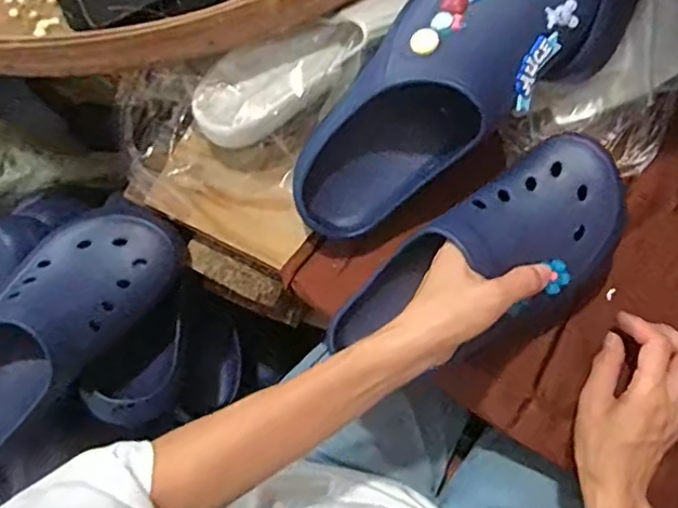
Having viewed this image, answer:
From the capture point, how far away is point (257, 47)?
0.536 metres

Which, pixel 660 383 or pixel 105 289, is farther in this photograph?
pixel 105 289

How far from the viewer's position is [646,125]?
534 mm

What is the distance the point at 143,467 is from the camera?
0.416m

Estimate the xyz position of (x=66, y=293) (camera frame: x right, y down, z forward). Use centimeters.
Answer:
(-22.5, 3.2, 55.1)

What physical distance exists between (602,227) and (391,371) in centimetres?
18.7

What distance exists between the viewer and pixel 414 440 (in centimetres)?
63.4

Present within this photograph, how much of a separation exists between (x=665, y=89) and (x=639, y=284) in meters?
0.171

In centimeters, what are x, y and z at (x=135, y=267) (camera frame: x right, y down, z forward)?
(-17.5, 1.1, 56.8)

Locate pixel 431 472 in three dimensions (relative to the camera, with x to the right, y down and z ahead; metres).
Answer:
(0.097, 0.223, 0.649)

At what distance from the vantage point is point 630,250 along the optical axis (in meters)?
0.522

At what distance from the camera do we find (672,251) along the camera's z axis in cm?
51.7

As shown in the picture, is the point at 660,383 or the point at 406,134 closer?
the point at 660,383

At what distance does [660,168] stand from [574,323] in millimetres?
157

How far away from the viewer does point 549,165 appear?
45.4cm

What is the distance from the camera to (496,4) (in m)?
0.453

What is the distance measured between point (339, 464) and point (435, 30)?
0.401m

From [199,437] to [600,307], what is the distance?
0.330m

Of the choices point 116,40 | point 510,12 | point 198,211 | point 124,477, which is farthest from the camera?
point 198,211

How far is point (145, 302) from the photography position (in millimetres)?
579

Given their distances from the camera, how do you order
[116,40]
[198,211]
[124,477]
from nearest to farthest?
[124,477], [116,40], [198,211]

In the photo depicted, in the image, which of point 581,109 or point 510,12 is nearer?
point 510,12

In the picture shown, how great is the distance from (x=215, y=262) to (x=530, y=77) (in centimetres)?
33.2
